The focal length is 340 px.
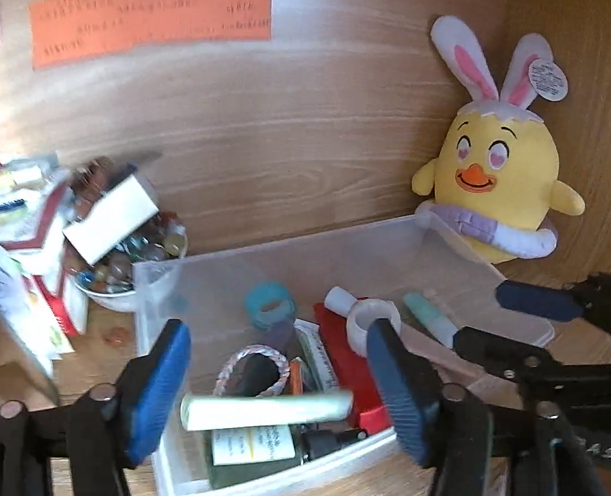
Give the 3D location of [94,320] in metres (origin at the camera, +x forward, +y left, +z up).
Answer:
(0.256, 0.186, -0.066)

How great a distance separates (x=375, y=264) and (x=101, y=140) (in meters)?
0.27

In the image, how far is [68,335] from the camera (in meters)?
0.22

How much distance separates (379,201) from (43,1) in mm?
416

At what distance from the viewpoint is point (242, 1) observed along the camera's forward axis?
0.23 m

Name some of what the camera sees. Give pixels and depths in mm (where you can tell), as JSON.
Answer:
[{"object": "clear plastic bin", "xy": [224, 263]}, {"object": "pale yellow-green tube", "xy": [265, 409], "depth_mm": 171}, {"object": "braided bracelet", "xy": [253, 358]}, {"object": "teal tape roll", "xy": [271, 304], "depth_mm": 257}, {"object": "red packet", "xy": [342, 351], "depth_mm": 241}, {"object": "white tape roll", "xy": [373, 318]}]

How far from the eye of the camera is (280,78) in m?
0.28

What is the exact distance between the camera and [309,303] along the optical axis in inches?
11.58

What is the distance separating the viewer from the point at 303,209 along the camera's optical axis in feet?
1.23

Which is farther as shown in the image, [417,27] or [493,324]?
[417,27]

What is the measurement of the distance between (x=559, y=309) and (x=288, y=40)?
29.2 cm

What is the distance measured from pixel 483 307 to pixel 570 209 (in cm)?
14.2

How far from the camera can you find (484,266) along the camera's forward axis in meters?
0.24

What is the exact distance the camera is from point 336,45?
0.28 metres

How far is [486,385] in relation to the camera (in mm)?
166

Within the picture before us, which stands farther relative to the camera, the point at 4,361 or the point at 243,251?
the point at 243,251

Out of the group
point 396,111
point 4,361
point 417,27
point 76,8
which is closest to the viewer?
point 4,361

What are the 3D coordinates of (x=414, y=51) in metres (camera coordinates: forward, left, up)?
(0.309, -0.122, 0.210)
